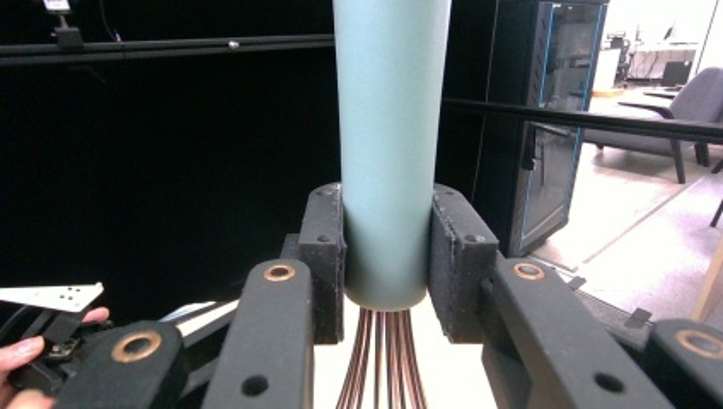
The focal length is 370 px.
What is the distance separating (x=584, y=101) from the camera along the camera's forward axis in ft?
5.586

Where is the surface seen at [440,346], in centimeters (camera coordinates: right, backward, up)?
(10.1, -46.4, -18.0)

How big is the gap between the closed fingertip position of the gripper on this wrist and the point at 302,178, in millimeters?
1190

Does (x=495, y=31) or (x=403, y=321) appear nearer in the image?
(x=403, y=321)

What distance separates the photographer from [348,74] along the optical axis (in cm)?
8.0

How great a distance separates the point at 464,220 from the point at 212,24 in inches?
43.43

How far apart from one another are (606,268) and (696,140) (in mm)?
1055

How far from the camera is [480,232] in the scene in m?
0.079

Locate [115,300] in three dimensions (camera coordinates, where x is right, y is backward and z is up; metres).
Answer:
(-0.696, -1.042, -0.274)

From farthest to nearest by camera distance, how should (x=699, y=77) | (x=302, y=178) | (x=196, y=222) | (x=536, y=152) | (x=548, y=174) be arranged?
(x=699, y=77) > (x=548, y=174) > (x=536, y=152) > (x=302, y=178) > (x=196, y=222)

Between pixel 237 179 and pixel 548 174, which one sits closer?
pixel 237 179

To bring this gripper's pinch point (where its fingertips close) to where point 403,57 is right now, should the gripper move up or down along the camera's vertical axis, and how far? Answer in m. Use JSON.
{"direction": "up", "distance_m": 0.037}

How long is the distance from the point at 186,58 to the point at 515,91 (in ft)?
3.504

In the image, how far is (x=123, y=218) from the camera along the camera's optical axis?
3.285 ft

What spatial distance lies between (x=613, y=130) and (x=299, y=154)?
90.3 cm

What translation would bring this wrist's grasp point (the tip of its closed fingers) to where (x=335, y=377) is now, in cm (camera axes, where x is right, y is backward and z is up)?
(-3.9, -31.8, -19.6)

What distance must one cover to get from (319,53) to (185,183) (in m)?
0.577

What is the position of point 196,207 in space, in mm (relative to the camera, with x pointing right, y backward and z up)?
(-488, -1102, -9)

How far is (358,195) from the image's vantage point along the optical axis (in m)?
0.088

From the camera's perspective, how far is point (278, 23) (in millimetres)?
1089

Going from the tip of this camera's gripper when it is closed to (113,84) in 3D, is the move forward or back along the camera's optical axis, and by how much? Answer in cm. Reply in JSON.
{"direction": "forward", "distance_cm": 79.1}

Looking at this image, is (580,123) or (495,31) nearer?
(580,123)

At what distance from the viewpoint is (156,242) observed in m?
1.063

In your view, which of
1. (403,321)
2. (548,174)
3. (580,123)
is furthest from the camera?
(548,174)

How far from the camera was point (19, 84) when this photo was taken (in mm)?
815

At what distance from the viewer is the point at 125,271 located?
3.403 ft

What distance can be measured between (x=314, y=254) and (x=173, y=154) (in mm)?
1087
